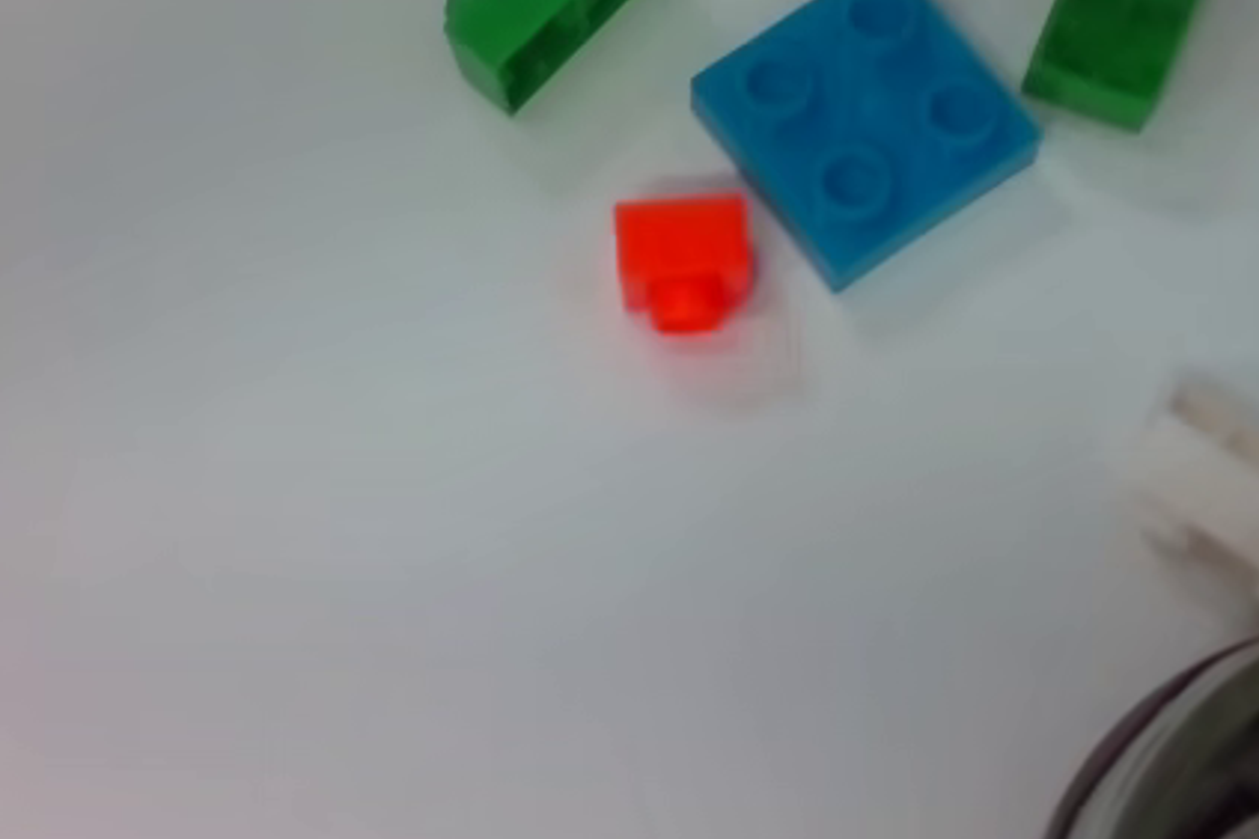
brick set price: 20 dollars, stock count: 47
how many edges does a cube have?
twelve edges

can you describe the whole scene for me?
a few toy building bricks in red, blue and green are lying on a plain pale surface. there's a blurry whitish object at the right edge, and part of something round with a dark rim in the bottom right corner. most of the left side is empty.

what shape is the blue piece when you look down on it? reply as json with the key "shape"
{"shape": "square"}

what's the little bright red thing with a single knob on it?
it's a small red toy building brick.

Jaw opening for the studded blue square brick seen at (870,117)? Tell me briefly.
I'd say 3.1 cm.

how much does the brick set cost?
the brick set costs 20 dollars.

